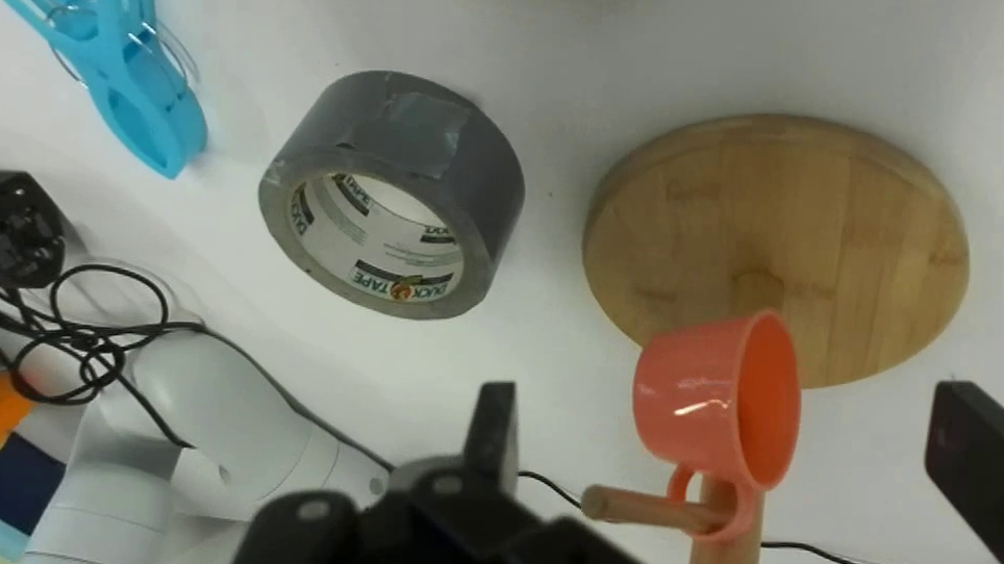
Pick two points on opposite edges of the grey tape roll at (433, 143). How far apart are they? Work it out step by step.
Real span ≈ 9.3 cm
Opposite edges: (288, 139), (505, 248)
Span in the image = sqrt((505 - 288)^2 + (248 - 139)^2) = 243 px
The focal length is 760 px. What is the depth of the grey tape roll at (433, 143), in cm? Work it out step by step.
Distance from the camera = focal length * real span / span in the image = 760 * 9.3 / 243 = 29.1 cm
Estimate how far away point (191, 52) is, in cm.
32.5
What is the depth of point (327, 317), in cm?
46.2
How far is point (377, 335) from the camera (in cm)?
46.5
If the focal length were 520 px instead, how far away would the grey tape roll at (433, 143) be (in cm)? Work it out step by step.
Distance from the camera = focal length * real span / span in the image = 520 * 9.3 / 243 = 19.9 cm
